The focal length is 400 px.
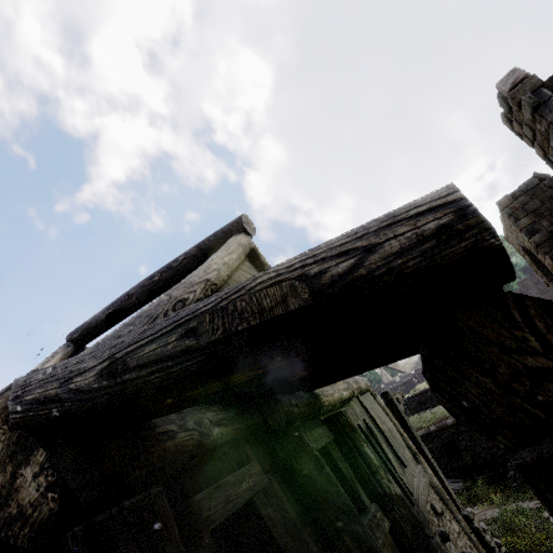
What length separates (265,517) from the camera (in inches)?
117

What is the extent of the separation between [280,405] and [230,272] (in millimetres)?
2045

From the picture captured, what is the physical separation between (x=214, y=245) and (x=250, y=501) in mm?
4889

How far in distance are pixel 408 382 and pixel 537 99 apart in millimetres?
48290

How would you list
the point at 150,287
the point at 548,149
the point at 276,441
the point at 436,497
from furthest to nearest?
the point at 548,149 > the point at 436,497 > the point at 150,287 > the point at 276,441

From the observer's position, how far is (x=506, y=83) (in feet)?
32.3

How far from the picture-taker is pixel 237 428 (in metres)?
3.53

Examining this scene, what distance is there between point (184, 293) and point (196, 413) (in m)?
1.46

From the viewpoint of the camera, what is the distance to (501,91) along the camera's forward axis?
9.89m

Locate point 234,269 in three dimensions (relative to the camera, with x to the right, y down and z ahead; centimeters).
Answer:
(-64, -10, 590)

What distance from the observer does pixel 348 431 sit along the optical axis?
576 cm

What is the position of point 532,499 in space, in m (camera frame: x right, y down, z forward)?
(8.25, 7.25, 12.88)

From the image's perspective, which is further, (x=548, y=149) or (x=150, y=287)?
(x=548, y=149)

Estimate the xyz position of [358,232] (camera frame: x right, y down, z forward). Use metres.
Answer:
(0.32, -0.17, 1.62)

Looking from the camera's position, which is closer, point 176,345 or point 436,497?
point 176,345

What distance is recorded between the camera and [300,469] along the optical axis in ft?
12.6

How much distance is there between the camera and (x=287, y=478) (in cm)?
384

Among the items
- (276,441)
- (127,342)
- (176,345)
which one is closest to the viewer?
(176,345)

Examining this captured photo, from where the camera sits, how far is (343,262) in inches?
61.6

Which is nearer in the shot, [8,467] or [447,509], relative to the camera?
[8,467]

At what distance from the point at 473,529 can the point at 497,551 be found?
27.4 inches

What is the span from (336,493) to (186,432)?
1.88 meters

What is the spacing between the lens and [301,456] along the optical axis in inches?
154
